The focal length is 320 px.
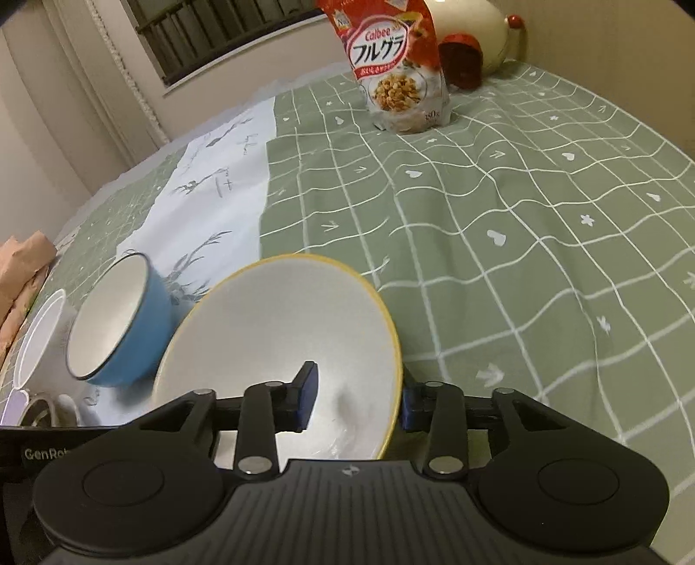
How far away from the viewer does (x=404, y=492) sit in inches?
1.95

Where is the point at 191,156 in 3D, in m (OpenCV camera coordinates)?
(-0.425, -0.368, 0.736)

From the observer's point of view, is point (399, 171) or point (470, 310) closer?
point (470, 310)

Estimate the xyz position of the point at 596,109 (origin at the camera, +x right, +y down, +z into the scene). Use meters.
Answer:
(0.360, -0.270, 0.312)

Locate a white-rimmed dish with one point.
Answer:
(39, 339)

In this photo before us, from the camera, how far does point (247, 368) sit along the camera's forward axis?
179 mm

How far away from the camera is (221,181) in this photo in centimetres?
44.4

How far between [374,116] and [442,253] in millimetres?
319

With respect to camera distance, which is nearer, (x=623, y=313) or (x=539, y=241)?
(x=623, y=313)

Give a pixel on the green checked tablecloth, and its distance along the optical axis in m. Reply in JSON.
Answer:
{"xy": [521, 217], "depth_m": 0.227}

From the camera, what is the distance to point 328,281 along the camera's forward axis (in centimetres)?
16.0

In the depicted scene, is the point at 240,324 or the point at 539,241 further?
the point at 539,241

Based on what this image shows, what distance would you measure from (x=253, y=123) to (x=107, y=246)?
44.0 centimetres

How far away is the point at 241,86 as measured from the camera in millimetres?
1700

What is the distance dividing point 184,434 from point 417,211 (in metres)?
0.23

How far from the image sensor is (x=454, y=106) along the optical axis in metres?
0.42

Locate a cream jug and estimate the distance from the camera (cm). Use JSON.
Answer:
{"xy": [473, 31], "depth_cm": 37.9}

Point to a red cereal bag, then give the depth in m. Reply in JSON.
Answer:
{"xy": [395, 65], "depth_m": 0.352}

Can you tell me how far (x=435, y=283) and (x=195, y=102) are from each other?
7.374ft

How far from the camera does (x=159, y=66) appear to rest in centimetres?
150.0

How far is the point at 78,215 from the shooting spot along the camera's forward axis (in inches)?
42.83
